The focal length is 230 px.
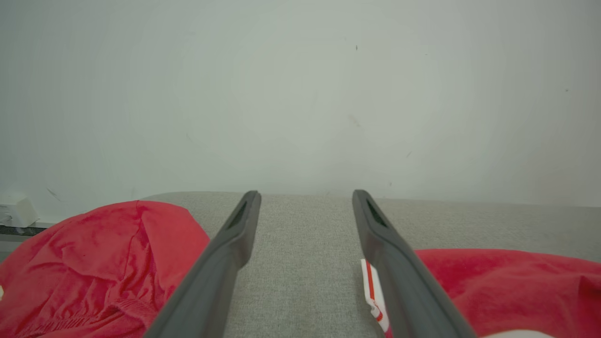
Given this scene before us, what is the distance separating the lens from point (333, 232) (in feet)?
0.947

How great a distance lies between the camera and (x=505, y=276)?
17.1 cm

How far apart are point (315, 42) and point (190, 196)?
16.07 inches

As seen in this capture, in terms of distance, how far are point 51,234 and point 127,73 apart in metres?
0.417

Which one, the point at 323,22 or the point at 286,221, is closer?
the point at 286,221

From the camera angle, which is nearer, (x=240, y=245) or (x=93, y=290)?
(x=240, y=245)

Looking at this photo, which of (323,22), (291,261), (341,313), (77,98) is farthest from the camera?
(77,98)

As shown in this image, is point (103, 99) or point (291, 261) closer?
point (291, 261)

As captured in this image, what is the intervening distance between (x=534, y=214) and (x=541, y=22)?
0.456m

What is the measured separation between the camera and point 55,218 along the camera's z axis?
0.702m

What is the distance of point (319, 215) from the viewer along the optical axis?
0.328 meters

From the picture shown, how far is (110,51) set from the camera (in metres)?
0.516

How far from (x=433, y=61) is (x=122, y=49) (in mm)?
709

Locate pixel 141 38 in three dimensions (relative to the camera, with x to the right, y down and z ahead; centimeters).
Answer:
(-35.0, -28.0, 50.7)

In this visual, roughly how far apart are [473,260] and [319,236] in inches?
6.01

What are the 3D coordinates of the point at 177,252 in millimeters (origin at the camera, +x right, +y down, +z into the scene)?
(-116, 85, 222)

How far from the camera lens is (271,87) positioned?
1.800 feet

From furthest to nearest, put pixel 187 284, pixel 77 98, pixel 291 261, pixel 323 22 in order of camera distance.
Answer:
pixel 77 98, pixel 323 22, pixel 291 261, pixel 187 284

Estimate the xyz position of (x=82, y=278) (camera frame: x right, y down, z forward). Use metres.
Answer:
(-0.204, 0.108, 0.212)

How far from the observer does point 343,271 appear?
231mm

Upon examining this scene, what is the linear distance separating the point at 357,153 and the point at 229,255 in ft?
1.883

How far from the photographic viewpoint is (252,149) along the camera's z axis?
0.612 metres

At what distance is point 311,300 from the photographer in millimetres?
202
